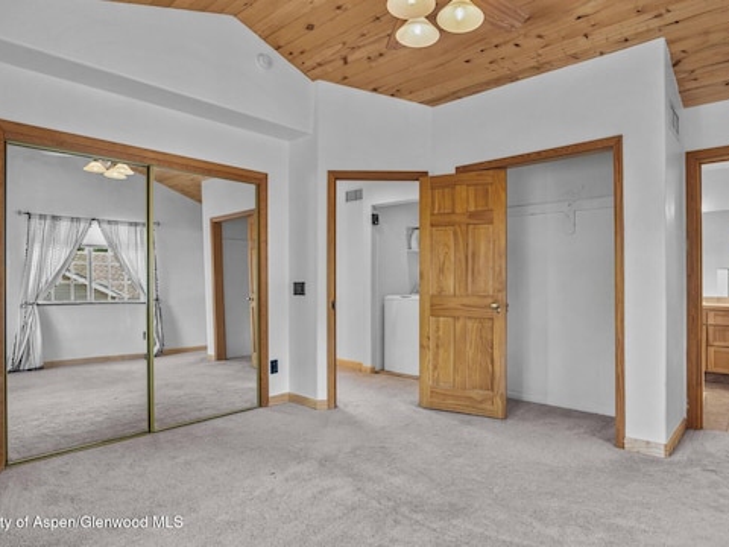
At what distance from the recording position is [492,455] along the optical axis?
10.2 feet

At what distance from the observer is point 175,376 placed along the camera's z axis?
12.8 feet

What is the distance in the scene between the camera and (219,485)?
8.94 feet

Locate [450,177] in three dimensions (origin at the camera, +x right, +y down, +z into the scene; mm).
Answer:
(722, -807, 4115)

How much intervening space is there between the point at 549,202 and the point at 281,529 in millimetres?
3369

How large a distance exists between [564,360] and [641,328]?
1131 mm

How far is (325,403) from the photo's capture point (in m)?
4.25

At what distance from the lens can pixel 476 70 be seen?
3.74 m

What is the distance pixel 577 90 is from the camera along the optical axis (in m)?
3.50

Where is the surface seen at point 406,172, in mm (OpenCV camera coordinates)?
(374, -892, 4362)

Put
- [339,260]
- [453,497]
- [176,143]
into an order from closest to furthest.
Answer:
[453,497] → [176,143] → [339,260]

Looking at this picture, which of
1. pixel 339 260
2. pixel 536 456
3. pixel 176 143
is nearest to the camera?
pixel 536 456

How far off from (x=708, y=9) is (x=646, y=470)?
2696mm

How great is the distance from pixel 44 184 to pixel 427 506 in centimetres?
305

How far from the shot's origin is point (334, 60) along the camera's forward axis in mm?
3951

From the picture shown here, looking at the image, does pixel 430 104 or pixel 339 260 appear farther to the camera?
pixel 339 260

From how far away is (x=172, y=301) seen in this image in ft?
12.6

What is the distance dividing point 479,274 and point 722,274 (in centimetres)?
359

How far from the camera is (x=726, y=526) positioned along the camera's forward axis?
218 centimetres

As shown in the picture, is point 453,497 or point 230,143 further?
point 230,143

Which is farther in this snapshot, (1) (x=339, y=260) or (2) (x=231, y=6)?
(1) (x=339, y=260)

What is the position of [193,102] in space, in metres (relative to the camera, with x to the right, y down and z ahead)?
(-1.22, -1.23, 3.62)

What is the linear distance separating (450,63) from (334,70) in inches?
38.7
